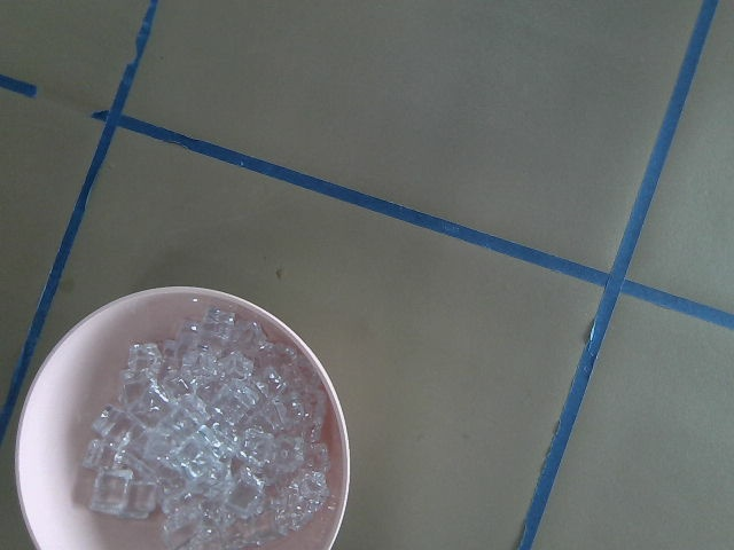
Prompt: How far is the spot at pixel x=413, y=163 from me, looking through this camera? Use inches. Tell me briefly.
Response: 15.6 in or so.

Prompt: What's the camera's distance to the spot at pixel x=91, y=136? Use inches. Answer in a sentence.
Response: The spot at pixel x=91, y=136 sits about 16.7 in away.

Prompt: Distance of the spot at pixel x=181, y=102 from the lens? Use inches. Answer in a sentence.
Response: It's 16.4 in away.

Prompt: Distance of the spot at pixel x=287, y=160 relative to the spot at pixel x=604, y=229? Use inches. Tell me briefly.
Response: Around 9.4 in, point to point.

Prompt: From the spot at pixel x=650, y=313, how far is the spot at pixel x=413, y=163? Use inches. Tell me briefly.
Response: 7.9 in or so.

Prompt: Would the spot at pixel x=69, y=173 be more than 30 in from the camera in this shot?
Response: No.

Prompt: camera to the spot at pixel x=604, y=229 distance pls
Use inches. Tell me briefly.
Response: Looks like 15.0 in.

